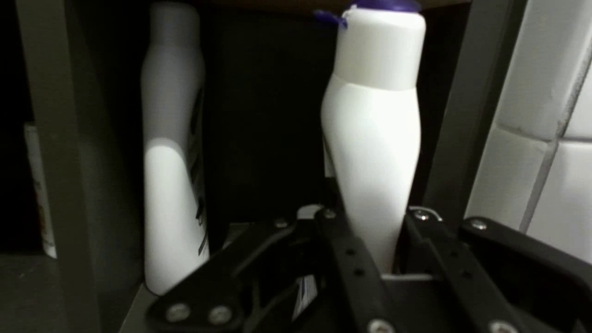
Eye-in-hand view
> Quick one: depth of the dark partition @ (x=69, y=162)?
I'd say 0.174 m.
> Could you estimate how far the spot at pixel (x=168, y=47) is from the camera?
The spot at pixel (x=168, y=47) sits about 0.222 m away.
> Please tell me the depth of the purple-capped bottle @ (x=374, y=138) as seen from the camera.
About 0.129 m from the camera.
> Please compute the straight-line distance between the purple-capped bottle @ (x=374, y=138) and the dark partition @ (x=69, y=162).
About 0.154 m.
